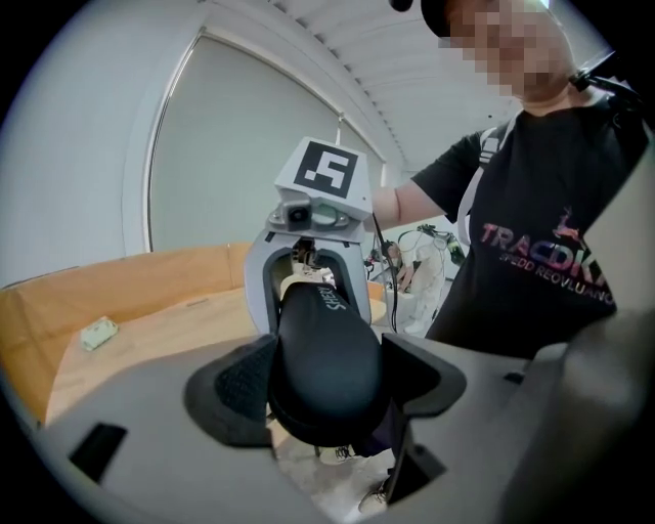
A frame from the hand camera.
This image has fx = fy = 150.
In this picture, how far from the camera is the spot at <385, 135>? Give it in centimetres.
223.7 cm
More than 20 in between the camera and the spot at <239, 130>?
Yes
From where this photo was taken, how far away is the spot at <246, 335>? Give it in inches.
19.4 in
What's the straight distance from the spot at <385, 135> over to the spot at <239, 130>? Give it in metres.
2.586 m
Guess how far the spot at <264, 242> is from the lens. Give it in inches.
5.4 in
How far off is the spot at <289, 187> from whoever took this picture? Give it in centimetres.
12.2 cm
